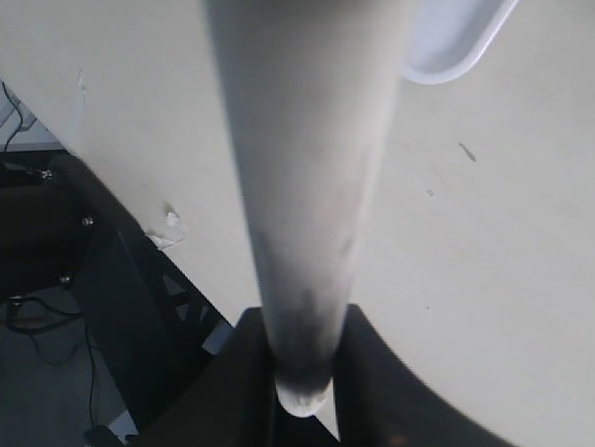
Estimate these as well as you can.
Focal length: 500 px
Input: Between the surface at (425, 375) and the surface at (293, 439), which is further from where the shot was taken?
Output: The surface at (293, 439).
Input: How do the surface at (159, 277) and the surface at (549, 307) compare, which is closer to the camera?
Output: The surface at (549, 307).
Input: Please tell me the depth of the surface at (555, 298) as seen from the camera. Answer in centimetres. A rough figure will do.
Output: 27 centimeters.
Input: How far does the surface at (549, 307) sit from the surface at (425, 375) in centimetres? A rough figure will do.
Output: 9 centimeters.
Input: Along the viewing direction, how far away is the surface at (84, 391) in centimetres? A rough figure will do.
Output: 218 centimeters.
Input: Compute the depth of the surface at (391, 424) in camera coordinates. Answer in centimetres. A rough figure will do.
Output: 7 centimeters.
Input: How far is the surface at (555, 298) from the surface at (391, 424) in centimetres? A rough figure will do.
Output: 24 centimeters.
